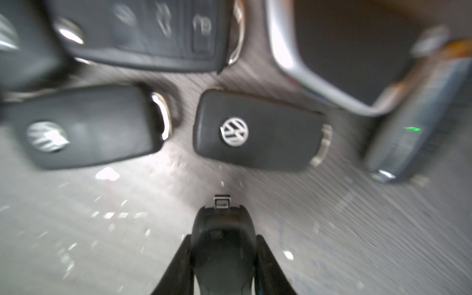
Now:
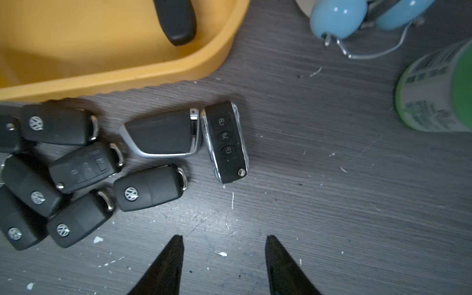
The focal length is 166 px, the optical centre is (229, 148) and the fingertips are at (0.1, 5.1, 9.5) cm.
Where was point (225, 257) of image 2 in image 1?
[289, 260]
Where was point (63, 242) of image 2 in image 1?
[42, 157]
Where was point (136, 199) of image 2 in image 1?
[240, 146]
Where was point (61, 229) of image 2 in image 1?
[41, 133]
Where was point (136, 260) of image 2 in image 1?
[164, 224]
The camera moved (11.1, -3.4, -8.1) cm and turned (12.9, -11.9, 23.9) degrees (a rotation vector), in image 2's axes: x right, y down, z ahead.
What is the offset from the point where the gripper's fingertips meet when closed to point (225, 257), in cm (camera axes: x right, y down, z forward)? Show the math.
In image 1: (289, 260)
Lens distortion: small
Without the rotation = (289, 260) rotated by (-12.9, 11.9, -23.9) degrees = (417, 290)
Disparity in x = 417 - 225 = 192 px
Pixels from centre = 417 - 229 = 188 px
Depth = (focal length * move right - pixels from centre * move ahead) / disparity = (166 * 11.1 - 188 * (-8.1)) / 192 = (1842.6 - (-1522.8)) / 192 = 3365.4 / 192 = 17.5 cm
Right of the camera ~ -0.5 cm
Down from the camera ~ 10.8 cm
Offset = (right, down, depth) - fingertips = (-0.5, 10.8, 17.5) - (0.1, 5.1, 9.5) = (-0.6, 5.7, 8.0) cm
Would the fingertips close on that exact spot? no
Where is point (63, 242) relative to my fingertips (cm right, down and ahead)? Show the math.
In image 1: (42, 157)
Lens distortion: small
Without the rotation = (42, 157) rotated by (-12.9, 11.9, -23.9) degrees = (118, 252)
Disparity in x = 118 - 63 = 55 px
Pixels from centre = 118 - 229 = -111 px
Depth = (focal length * move right - pixels from centre * move ahead) / disparity = (166 * 11.1 - (-111) * (-8.1)) / 55 = (1842.6 - 899.1) / 55 = 943.5 / 55 = 17.2 cm
Right of the camera ~ -17.4 cm
Down from the camera ~ 9.2 cm
Offset = (right, down, depth) - fingertips = (-17.4, 9.2, 17.2) - (0.1, 5.1, 9.5) = (-17.5, 4.1, 7.7) cm
Would the fingertips close on that exact spot? no
